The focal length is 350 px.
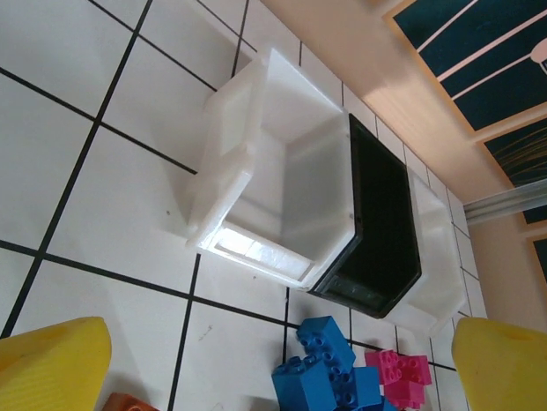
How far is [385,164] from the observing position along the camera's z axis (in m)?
0.41

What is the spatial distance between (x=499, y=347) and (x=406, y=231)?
321mm

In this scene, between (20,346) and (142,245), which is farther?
(142,245)

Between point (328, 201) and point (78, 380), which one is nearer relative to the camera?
point (78, 380)

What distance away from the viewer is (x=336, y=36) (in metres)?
0.51

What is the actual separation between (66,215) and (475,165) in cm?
77.8

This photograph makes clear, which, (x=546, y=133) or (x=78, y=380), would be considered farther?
(x=546, y=133)

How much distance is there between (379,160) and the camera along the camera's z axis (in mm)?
404

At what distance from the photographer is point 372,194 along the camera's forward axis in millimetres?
432

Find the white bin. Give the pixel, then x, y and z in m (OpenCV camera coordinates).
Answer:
(285, 160), at (0.014, -0.049, 0.381)

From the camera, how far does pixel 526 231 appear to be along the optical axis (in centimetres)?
78.8

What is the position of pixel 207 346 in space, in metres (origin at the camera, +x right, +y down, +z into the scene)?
(-0.047, 0.101, 0.249)

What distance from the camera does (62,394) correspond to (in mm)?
75

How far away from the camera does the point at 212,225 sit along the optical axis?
0.753ft

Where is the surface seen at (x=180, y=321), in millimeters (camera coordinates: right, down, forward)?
(-65, 80, 241)

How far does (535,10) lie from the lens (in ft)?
1.50

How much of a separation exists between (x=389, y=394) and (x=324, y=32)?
477mm

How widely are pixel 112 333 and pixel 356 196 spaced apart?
0.22 metres
